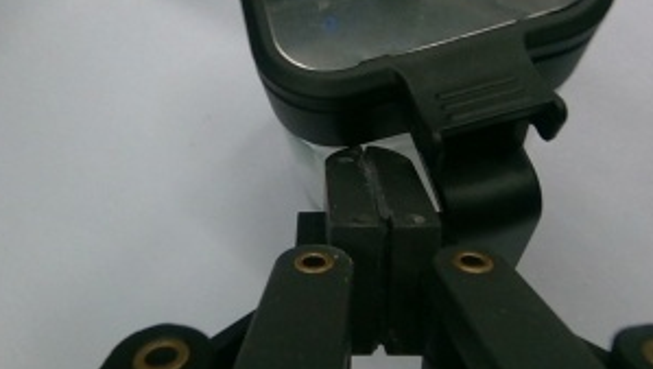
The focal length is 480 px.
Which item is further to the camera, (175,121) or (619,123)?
(175,121)

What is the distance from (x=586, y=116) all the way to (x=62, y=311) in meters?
0.196

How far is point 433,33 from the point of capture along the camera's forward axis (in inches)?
3.38

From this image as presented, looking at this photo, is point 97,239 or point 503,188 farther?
point 97,239

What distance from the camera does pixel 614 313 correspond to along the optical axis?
140 mm

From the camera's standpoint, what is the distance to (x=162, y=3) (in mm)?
225

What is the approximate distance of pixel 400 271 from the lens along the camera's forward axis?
0.263 ft

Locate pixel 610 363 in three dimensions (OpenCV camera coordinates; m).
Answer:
(0.035, 0.022, 0.060)

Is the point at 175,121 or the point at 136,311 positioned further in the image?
the point at 175,121

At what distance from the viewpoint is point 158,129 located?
0.633 feet

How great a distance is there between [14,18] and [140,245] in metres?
0.155

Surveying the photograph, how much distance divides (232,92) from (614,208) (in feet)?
0.479

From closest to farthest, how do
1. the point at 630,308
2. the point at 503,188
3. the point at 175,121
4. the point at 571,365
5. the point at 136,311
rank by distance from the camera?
the point at 571,365, the point at 503,188, the point at 630,308, the point at 136,311, the point at 175,121

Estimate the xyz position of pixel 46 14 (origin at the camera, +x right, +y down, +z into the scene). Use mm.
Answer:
(-141, -86, 234)

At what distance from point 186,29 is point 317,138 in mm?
147

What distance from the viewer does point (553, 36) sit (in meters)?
0.085

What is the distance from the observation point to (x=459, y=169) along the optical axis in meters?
0.083

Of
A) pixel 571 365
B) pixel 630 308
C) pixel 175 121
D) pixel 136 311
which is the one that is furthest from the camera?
pixel 175 121

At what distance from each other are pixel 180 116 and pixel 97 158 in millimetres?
37

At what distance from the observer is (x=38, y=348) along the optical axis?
16.0 cm

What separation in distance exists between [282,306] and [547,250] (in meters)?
0.114

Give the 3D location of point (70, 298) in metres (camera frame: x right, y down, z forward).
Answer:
(-0.089, 0.040, 0.166)

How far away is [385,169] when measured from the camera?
0.094 metres
